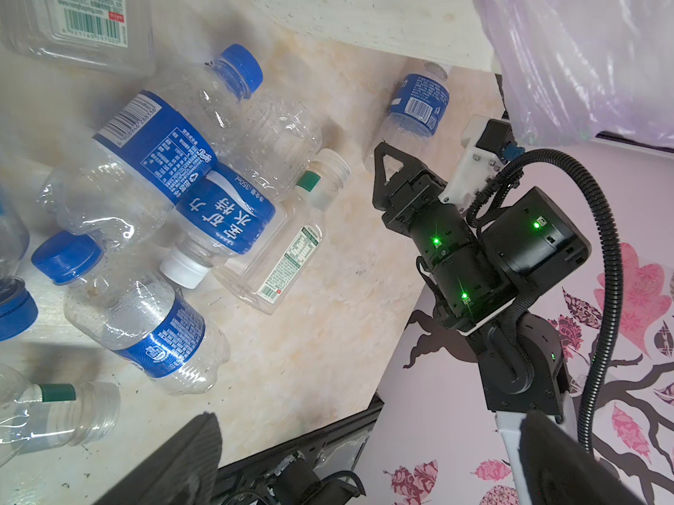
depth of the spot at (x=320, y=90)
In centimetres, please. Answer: About 32.9 centimetres from the camera.
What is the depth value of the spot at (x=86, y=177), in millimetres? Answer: Depth: 203 millimetres.
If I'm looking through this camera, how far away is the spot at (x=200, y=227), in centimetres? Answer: I'd estimate 24.4 centimetres.
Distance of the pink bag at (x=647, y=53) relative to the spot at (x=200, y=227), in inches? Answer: ~9.9 inches
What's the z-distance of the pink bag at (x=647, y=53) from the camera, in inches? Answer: Close to 3.5 inches.
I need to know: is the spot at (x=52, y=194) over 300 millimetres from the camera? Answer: No.
